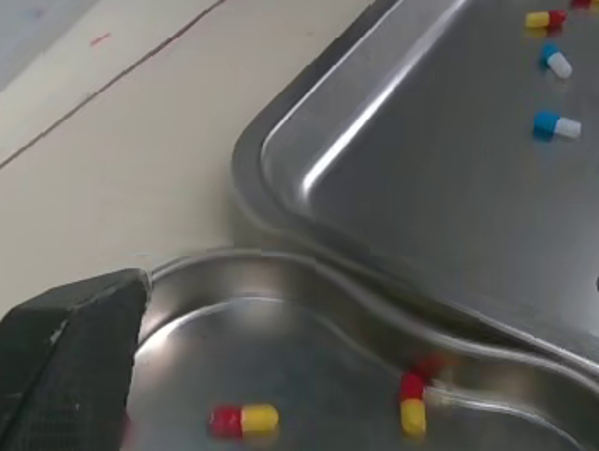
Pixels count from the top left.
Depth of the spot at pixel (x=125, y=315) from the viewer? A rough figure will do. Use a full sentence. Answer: The spot at pixel (x=125, y=315) appears at a camera distance of 9 cm.
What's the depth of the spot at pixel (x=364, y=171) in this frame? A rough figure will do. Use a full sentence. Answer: The scene depth at the spot at pixel (x=364, y=171) is 28 cm.
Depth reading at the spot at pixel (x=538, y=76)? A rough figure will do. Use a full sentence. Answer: Seen from the camera, the spot at pixel (x=538, y=76) lies at a depth of 31 cm.
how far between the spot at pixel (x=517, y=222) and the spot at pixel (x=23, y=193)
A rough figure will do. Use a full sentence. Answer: The estimated distance from the spot at pixel (x=23, y=193) to the spot at pixel (x=517, y=222) is 20 cm.
